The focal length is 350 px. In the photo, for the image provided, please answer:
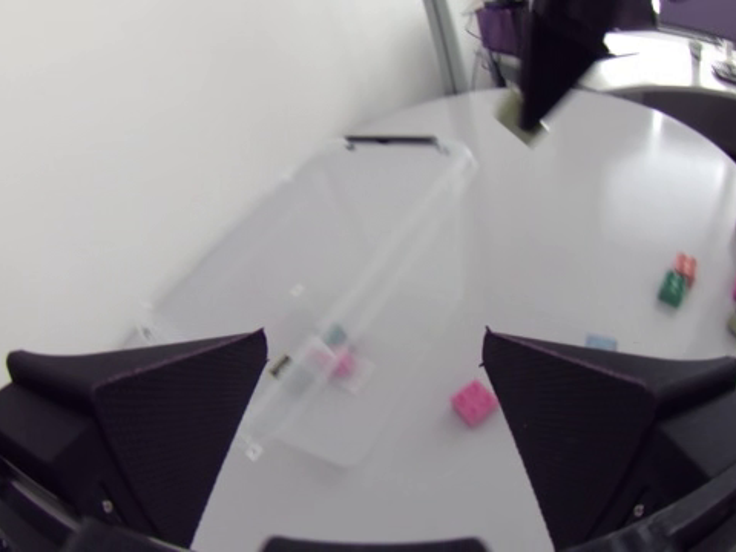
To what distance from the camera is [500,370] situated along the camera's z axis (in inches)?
3.68

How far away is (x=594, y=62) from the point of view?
0.410 feet

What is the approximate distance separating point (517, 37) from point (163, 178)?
125.7 cm

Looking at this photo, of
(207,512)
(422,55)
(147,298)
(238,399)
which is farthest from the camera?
(422,55)

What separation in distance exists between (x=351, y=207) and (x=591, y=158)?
44.1cm

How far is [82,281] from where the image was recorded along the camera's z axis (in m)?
0.44

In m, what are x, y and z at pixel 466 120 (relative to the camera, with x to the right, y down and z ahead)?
(0.232, -0.361, 0.731)

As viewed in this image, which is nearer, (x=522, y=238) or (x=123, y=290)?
(x=522, y=238)

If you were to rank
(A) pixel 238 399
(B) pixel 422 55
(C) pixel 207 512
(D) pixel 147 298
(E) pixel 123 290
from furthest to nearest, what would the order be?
(B) pixel 422 55
(D) pixel 147 298
(E) pixel 123 290
(C) pixel 207 512
(A) pixel 238 399

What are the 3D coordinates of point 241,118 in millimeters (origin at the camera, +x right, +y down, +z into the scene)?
(-261, -317, 625)

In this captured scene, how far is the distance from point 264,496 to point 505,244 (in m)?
0.41

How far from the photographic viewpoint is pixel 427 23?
1093mm

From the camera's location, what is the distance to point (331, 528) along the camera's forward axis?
24.8 centimetres

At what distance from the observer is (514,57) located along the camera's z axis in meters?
1.06

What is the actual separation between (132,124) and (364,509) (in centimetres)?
63.0

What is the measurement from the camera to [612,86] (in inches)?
27.76

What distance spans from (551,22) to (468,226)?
363 mm

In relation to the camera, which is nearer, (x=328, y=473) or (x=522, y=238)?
(x=328, y=473)

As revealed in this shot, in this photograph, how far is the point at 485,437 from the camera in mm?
272

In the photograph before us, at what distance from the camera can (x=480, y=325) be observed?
356 millimetres

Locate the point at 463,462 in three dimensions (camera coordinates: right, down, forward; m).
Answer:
(0.081, 0.163, 0.262)

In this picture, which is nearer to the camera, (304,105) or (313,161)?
(313,161)

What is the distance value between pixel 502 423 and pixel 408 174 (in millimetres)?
253
